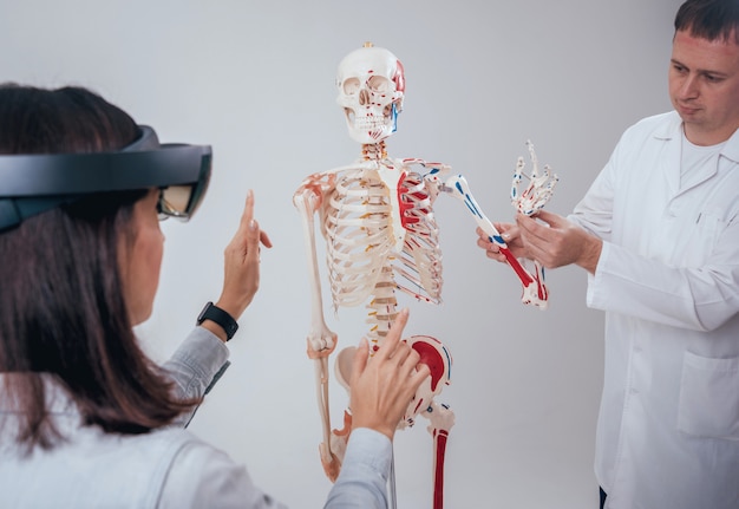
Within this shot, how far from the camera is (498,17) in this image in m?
2.60

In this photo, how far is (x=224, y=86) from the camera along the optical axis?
8.10 ft

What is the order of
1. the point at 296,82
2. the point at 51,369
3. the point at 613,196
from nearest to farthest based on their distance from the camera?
1. the point at 51,369
2. the point at 613,196
3. the point at 296,82

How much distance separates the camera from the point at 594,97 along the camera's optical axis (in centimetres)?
270

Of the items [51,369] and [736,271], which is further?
[736,271]

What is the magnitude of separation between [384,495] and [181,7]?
6.31 feet

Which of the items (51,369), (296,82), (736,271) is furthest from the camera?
(296,82)

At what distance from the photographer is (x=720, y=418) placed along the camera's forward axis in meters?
1.66

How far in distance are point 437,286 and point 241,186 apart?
1027mm

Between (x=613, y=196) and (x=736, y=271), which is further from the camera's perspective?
(x=613, y=196)

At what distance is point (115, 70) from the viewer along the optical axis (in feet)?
7.88

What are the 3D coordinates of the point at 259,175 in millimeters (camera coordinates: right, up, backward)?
(-387, 277, -2531)

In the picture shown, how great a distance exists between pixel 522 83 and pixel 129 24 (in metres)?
1.38

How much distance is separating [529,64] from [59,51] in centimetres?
161

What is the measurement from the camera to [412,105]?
2570mm

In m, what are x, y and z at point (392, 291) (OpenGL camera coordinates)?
(0.06, -0.09, -1.76)

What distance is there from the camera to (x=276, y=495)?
8.26 feet

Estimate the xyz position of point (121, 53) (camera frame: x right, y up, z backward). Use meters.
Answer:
(-0.83, 0.67, -2.40)

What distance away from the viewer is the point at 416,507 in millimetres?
2541

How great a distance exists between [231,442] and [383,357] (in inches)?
63.7

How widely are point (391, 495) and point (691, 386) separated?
2.53 ft

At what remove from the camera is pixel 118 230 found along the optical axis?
2.84 feet
